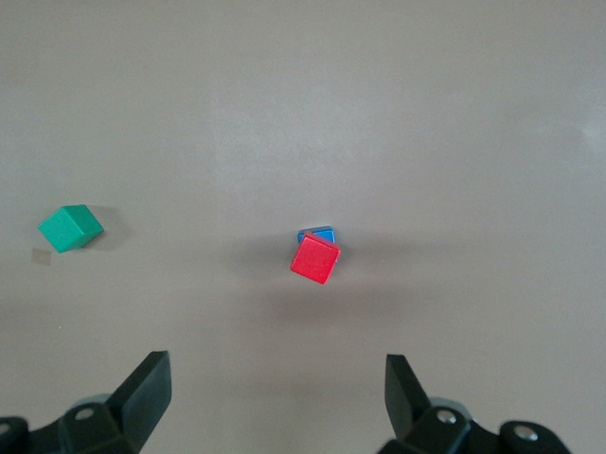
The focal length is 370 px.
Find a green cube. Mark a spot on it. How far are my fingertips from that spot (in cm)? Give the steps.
Where the fingertips would meet: pixel (281, 361), depth ≈ 16.4 cm
Green cube: pixel (72, 226), depth ≈ 50.9 cm
Ahead = object depth - fingertip depth = 50.9 - 16.4 = 34.5 cm
Right of the fingertips ≈ -31.6 cm
Down from the fingertips ≈ -6.3 cm
Distance = √(ahead² + right² + down²) = √(34.5² + (-31.6)² + (-6.3)²) = 47.2 cm
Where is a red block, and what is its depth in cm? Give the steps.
Pixel: (316, 255)
Opposite edges: (307, 277), (324, 239)
Size in the image = √((324 - 307)² + (277 - 239)²) = 42 px
True size ≈ 5.2 cm
Depth = focal length · true size / size in the image = 370 · 5.2 / 42 = 45.8 cm
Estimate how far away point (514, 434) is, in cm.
9.6
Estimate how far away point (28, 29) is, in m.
0.525
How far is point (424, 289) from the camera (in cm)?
56.0
